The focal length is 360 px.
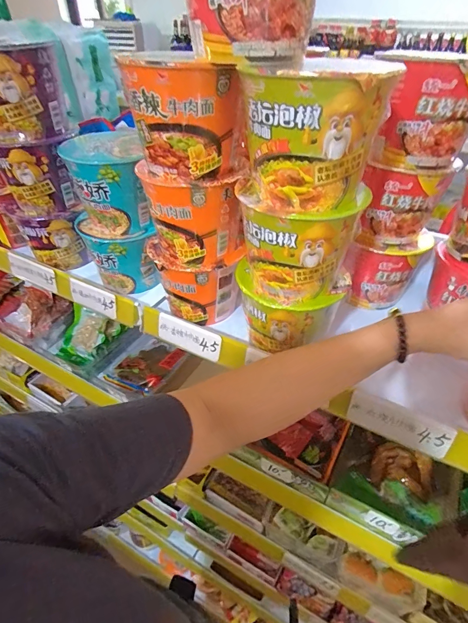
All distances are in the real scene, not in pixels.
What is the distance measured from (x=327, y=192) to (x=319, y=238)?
0.041m

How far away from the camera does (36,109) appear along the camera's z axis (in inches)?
18.48

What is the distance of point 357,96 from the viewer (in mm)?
262

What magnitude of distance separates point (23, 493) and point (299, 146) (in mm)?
304

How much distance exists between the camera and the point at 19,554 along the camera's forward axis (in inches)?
7.37

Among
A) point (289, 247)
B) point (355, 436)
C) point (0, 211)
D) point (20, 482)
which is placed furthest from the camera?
point (355, 436)

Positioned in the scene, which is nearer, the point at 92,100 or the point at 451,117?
the point at 451,117

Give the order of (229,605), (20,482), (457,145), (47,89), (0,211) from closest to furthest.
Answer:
(20,482), (457,145), (47,89), (0,211), (229,605)

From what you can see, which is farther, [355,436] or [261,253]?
[355,436]

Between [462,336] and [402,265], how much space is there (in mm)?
213

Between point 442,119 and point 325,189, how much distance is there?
185mm

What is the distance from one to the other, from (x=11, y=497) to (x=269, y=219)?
0.276m

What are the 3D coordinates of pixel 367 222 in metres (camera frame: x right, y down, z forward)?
(0.180, -0.120, 0.485)

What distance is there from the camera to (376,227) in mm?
481

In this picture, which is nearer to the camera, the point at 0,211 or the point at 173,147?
the point at 173,147

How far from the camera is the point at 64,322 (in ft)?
2.904

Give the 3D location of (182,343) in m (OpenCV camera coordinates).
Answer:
(-0.072, 0.045, 0.501)

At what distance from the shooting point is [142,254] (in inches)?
20.60

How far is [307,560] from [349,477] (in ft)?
0.865

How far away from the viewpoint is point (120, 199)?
46.5 cm

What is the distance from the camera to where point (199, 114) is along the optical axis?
0.342 m

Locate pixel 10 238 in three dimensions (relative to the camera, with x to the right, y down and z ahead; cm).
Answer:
(-40.4, -13.2, 64.9)

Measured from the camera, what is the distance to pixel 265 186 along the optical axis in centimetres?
33.2
